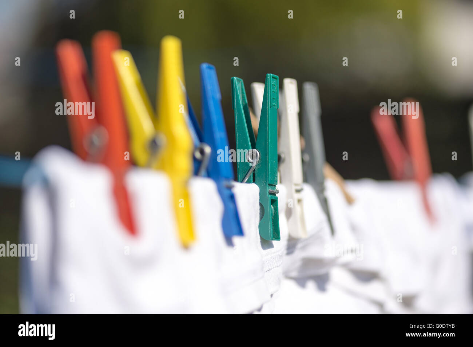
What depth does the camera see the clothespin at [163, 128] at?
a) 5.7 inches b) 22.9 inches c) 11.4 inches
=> c
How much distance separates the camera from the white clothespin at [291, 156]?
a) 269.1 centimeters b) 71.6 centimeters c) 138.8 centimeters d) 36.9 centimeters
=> d
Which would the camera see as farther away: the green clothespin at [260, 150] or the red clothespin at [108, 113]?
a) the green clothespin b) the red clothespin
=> a
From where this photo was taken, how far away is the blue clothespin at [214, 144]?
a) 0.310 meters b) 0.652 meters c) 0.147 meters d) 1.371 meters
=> a
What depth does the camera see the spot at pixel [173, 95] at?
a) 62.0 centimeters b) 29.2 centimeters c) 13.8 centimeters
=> b
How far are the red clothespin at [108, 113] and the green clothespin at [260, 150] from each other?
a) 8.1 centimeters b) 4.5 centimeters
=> a
